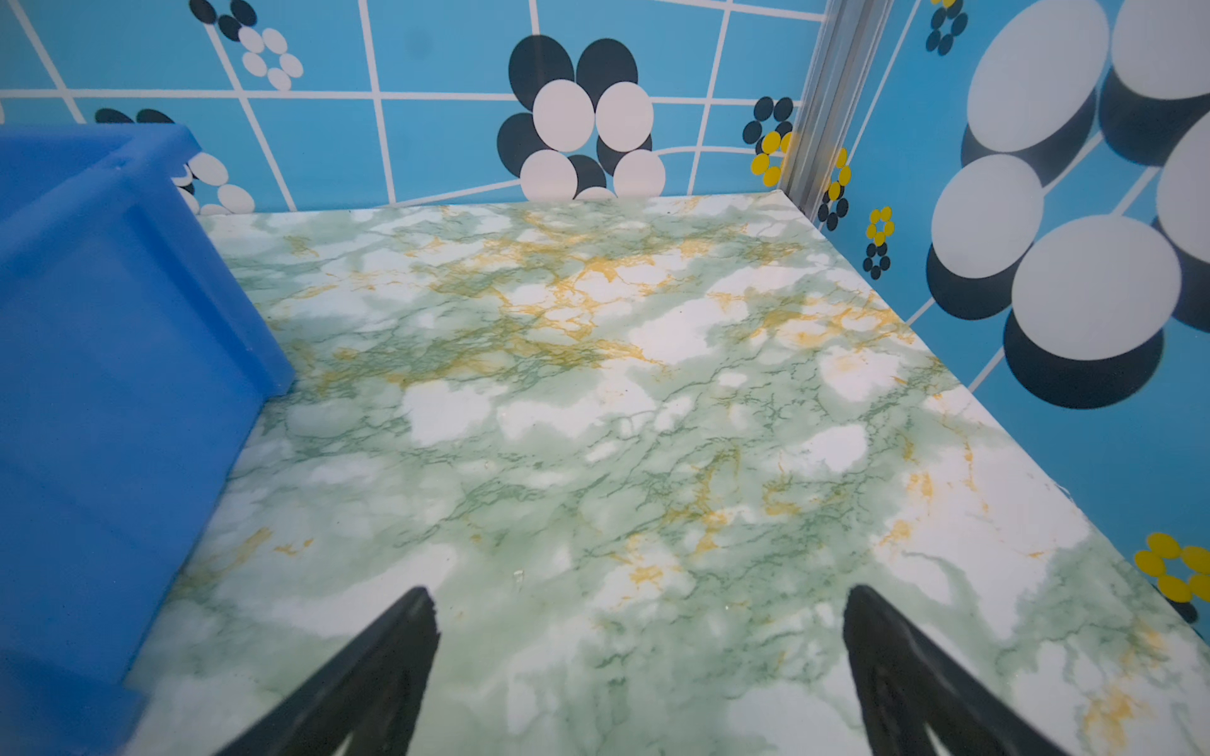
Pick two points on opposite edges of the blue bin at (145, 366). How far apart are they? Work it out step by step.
Real size ~ 17.1 cm
Edges: (146, 125), (146, 631)
Size in pixels = 631 - 125 = 506 px
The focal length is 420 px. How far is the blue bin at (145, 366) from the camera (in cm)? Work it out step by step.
Distance = focal length * real size / size in pixels = 420 * 17.1 / 506 = 14.2 cm
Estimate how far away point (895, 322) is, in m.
0.307
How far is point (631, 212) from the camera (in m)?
0.394
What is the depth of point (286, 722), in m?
0.057
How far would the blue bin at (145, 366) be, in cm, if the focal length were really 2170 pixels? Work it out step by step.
Distance = focal length * real size / size in pixels = 2170 * 17.1 / 506 = 73.3 cm
